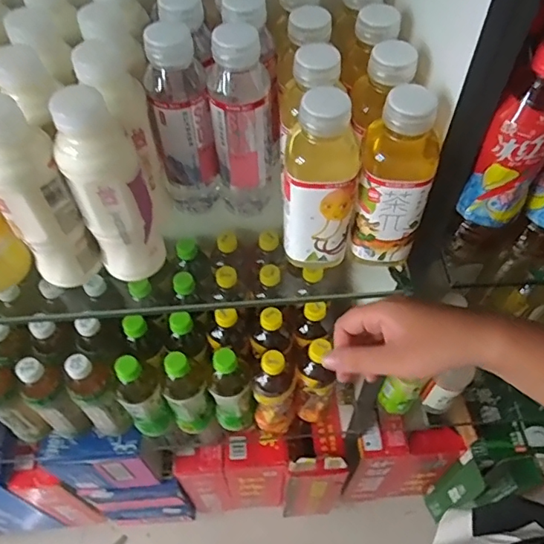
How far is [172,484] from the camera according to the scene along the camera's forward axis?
1.060 m

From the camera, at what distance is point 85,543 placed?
4.441ft

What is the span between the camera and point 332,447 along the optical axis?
1.034 m

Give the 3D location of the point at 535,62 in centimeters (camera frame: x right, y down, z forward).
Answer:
(19.4, -15.4, 37.3)

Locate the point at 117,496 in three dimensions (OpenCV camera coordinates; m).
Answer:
(-0.329, 0.477, 1.073)

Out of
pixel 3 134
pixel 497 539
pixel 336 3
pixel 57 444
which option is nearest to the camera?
pixel 3 134

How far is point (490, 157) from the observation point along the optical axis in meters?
0.433

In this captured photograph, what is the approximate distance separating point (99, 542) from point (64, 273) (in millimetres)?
1163

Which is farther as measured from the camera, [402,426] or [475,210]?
[402,426]

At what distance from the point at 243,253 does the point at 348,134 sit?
0.460 metres

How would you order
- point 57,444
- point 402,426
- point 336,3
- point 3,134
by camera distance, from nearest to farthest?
1. point 3,134
2. point 336,3
3. point 57,444
4. point 402,426

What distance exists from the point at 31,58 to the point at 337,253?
320 millimetres

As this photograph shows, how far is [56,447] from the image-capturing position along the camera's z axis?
87.0cm

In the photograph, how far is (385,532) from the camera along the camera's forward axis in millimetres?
1393

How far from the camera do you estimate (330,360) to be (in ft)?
1.488

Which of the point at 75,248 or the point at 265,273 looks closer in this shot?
the point at 75,248

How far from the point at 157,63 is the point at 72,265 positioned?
20.5cm

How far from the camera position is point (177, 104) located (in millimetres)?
452

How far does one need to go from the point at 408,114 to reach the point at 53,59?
31.7cm

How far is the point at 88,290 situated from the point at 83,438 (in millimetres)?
273

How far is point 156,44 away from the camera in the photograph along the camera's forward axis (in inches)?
16.60

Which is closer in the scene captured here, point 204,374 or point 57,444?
point 204,374

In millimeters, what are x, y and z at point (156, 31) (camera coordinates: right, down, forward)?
(-96, -201, 422)
